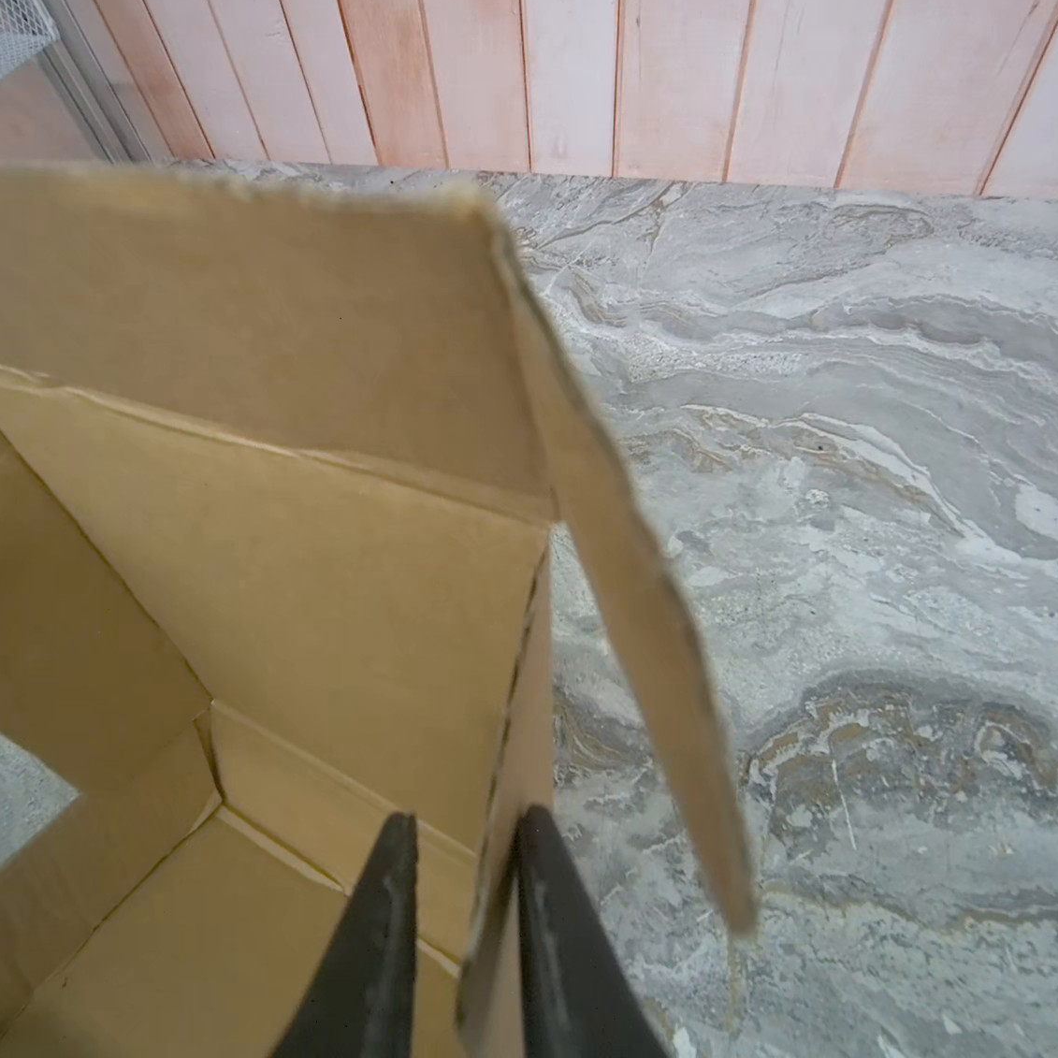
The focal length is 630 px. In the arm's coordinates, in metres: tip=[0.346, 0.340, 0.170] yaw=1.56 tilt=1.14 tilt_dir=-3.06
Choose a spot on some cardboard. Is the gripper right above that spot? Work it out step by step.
Cardboard: at (249, 447)
Where the gripper would land: (567, 945)
Gap right in the image ≈ -0.033 m
Gap up in the image ≈ 0.053 m
Image right, in the arm's axes = (cos(yaw), sin(yaw)) = (cos(1.56), sin(1.56)) = (0.011, 1.000)
Image up, in the arm's axes = (-sin(yaw), cos(yaw)) = (-1.000, 0.011)
Move = gap right × image right + gap up × image up = -0.033 × (0.011, 1.000) + 0.053 × (-1.000, 0.011) = (-0.053, -0.032) m
New position = tip + move = (0.346, 0.340) + (-0.053, -0.032) = (0.293, 0.308) m
Distance to move = √((-0.053)² + (-0.032)²) = 0.062 m
Lined up (within 0.02 m)? 0.062 ≥ 0.02, so no
